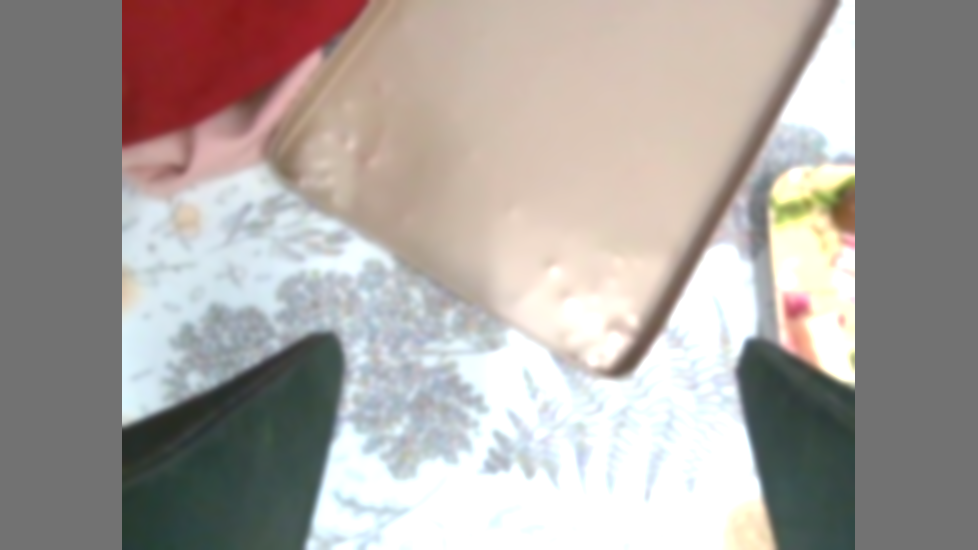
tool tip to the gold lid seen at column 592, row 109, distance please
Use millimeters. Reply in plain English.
Distance is 235 mm.

